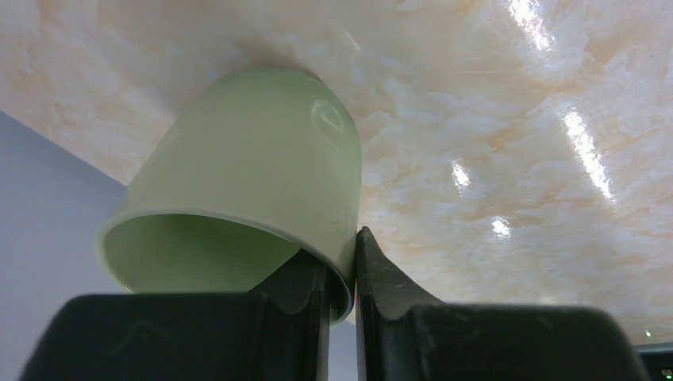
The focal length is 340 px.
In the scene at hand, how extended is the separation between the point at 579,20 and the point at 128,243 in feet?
0.607

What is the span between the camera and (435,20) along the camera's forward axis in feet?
0.448

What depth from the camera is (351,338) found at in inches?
16.86

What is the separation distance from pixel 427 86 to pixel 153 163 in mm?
118

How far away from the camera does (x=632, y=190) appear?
0.189 metres

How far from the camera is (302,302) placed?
7.0cm

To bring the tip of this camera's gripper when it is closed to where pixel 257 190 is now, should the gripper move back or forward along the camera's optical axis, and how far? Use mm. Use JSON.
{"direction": "back", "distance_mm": 54}

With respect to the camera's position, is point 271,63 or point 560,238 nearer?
point 271,63

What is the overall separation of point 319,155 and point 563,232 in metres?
0.191

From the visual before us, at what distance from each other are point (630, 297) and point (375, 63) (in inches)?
11.24

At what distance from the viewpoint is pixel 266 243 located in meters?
0.170

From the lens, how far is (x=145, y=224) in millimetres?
125

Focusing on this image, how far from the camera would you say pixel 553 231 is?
0.224 meters

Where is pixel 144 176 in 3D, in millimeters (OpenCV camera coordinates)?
(-60, -4, 103)

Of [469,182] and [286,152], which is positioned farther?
[469,182]

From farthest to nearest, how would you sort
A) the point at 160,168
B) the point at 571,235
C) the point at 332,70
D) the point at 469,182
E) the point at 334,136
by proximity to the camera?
the point at 571,235 → the point at 469,182 → the point at 332,70 → the point at 334,136 → the point at 160,168

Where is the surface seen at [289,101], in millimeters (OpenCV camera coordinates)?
(-20, -34, 131)

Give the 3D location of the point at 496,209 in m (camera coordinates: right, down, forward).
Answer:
(0.097, 0.012, 0.215)

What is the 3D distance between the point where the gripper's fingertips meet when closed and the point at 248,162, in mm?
62

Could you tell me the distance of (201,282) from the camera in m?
0.147

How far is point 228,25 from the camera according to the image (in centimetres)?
14.8

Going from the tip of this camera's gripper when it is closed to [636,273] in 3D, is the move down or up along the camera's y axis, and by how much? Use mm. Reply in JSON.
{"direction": "down", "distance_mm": 41}

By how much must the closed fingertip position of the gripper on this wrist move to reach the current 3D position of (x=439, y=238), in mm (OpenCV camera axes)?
(69, 15, 95)

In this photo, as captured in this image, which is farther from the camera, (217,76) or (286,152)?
(217,76)

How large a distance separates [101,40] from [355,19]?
12.1cm

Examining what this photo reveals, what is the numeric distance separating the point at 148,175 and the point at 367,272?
7.1 cm

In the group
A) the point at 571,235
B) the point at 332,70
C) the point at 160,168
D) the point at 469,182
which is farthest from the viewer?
the point at 571,235
